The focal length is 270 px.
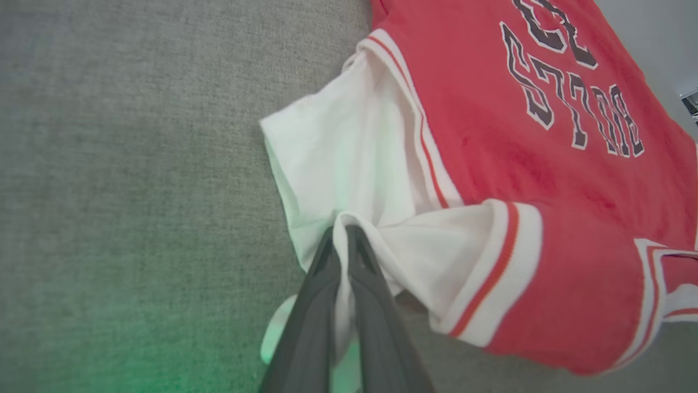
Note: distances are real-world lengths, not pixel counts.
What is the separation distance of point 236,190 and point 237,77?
0.04 metres

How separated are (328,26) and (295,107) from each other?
0.05 meters

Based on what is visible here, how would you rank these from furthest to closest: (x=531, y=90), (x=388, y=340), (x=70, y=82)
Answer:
(x=531, y=90) → (x=70, y=82) → (x=388, y=340)

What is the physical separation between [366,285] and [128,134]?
0.272 feet

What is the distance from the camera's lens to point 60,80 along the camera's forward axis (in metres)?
0.08

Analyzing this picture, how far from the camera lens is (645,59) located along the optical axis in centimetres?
25.9

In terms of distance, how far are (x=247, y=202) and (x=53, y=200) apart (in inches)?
2.00

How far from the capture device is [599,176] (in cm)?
14.5

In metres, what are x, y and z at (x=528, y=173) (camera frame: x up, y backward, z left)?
(0.006, -0.123, -0.084)

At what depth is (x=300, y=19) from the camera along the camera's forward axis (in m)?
0.11

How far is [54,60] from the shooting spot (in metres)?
0.08

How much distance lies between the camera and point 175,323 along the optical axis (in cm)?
7.1

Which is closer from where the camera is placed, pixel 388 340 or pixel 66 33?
pixel 388 340

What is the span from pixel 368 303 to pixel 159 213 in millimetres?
64

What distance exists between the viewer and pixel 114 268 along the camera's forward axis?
0.07 m

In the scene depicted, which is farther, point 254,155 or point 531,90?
point 531,90

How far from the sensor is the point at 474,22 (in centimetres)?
14.2

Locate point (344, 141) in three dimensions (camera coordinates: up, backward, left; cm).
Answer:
(1.6, -9.6, 0.1)

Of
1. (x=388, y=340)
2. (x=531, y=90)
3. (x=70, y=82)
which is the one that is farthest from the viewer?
(x=531, y=90)

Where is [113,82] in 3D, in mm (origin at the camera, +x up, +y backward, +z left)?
(33, -82, 75)

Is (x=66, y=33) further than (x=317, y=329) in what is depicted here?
Yes

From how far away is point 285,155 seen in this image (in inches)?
3.42

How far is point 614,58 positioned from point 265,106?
11.69 inches
